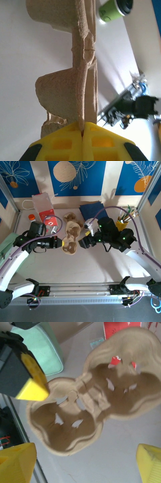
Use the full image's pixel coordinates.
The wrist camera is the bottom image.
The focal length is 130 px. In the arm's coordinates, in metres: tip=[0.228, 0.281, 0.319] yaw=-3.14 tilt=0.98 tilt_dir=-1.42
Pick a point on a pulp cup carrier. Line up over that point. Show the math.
Pulp cup carrier: pixel (112, 396)
Going straight down, the gripper lands at: (110, 467)
Offset right in the image ≈ 0.022 m
Offset up in the image ≈ 0.088 m
Image right, in the arm's axes = (cos(yaw), sin(yaw)) = (cos(-3.14), sin(-3.14)) = (-1.000, -0.002)
Image up, in the arm's axes = (-sin(yaw), cos(yaw)) = (0.002, -1.000)
Move = offset right × image right + offset up × image up = 0.022 × (-1.000, -0.002) + 0.088 × (0.002, -1.000) = (-0.022, -0.088) m
Target = tip + move = (0.228, 0.281) + (-0.022, -0.088) = (0.206, 0.193) m
Length of the move = √((-0.022)² + (-0.088)²) = 0.091 m
Already lined up (within 0.02 m)? 0.091 ≥ 0.02, so no
